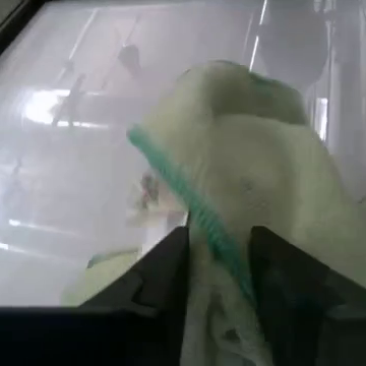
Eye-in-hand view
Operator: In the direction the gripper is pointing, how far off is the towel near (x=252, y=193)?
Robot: 1.1 centimeters.
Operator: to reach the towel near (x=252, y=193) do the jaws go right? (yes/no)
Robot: Yes.
